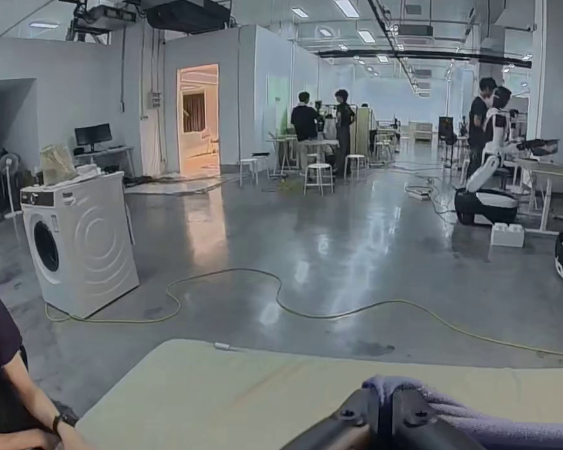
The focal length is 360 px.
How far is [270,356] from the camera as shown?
39.95 inches

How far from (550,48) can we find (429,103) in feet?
8.267

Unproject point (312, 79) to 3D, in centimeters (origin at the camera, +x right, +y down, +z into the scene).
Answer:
(49.1, -291.4, 691.8)

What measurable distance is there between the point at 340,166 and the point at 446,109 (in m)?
2.342

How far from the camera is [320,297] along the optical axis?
2.345 meters

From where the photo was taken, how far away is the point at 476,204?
341.1 centimetres

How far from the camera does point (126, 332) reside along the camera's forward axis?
206.7 cm

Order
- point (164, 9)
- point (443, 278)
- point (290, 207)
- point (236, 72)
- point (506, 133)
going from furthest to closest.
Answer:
point (236, 72)
point (164, 9)
point (290, 207)
point (506, 133)
point (443, 278)

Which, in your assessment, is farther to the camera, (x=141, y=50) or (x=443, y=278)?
(x=141, y=50)

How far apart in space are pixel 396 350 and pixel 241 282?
1.316 metres

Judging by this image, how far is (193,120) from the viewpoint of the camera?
7346mm

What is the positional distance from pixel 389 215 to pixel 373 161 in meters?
2.638

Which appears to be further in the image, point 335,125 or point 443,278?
point 335,125

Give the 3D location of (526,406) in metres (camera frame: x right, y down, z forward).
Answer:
(0.563, 0.450, 0.650)

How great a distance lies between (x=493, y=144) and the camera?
322.5cm

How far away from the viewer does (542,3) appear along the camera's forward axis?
391.6cm

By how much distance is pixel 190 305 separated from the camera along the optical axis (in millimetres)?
2377

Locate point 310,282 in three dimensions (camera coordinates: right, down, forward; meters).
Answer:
(0.203, 0.412, 2.572)

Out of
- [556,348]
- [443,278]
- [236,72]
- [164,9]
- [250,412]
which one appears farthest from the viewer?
[236,72]

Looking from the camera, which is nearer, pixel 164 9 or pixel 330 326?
pixel 330 326

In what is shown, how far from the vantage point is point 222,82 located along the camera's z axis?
6.772 metres

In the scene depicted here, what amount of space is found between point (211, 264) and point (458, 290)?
77.59 inches

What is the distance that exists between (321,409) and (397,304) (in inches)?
59.72
